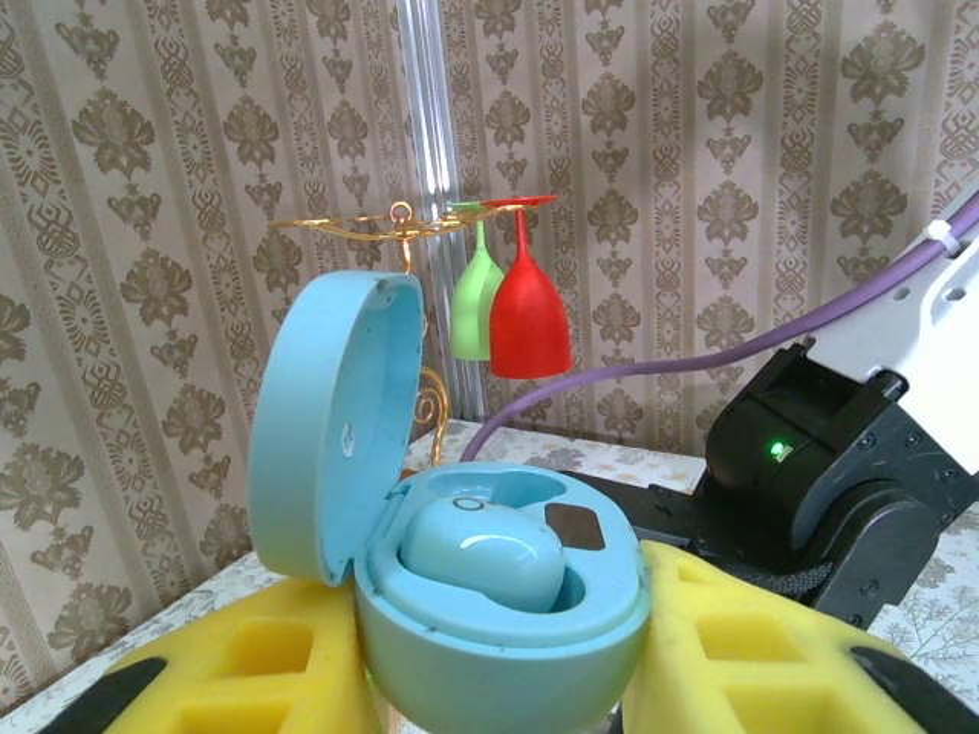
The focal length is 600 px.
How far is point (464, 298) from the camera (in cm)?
64.9
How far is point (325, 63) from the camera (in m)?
0.71
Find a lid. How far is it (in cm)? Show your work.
Location: (341, 324)
Opposite edges: (301, 577), (363, 271)
Size in pixels = sqrt((363 - 301)^2 + (577 - 271)^2) = 312 px
Actual size: about 3.7 cm
Depth = focal length * actual size / size in pixels = 600 * 3.7 / 312 = 7.1 cm
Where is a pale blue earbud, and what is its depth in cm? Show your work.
Location: (474, 543)
Opposite edges: (408, 521), (564, 576)
Size in pixels = sqrt((564 - 408)^2 + (576 - 521)^2) = 165 px
Actual size: about 2.1 cm
Depth = focal length * actual size / size in pixels = 600 * 2.1 / 165 = 7.6 cm
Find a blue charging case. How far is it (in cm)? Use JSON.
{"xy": [467, 664], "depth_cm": 6.2}
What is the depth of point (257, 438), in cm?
6.0
